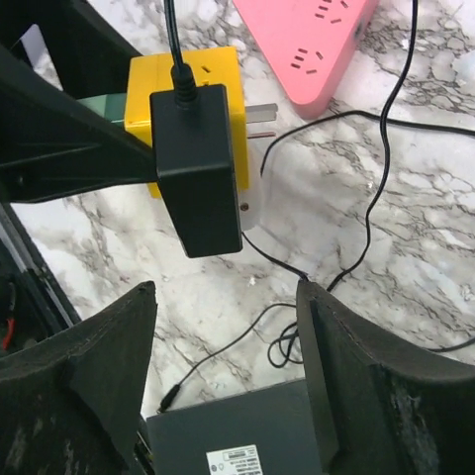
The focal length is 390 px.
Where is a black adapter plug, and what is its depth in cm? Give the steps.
Pixel: (193, 152)
Edge pixels: (157, 176), (233, 168)
Apparent size = √((233 - 157)² + (176 - 168)²) = 76 px
Real size ≈ 2.7 cm
Distance = focal length × real size / apparent size = 390 × 2.7 / 76 = 13.9 cm
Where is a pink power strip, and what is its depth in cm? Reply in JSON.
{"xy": [307, 39], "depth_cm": 30.0}
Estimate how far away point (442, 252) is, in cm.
26.3
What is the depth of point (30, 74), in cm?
16.0
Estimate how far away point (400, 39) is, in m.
0.30
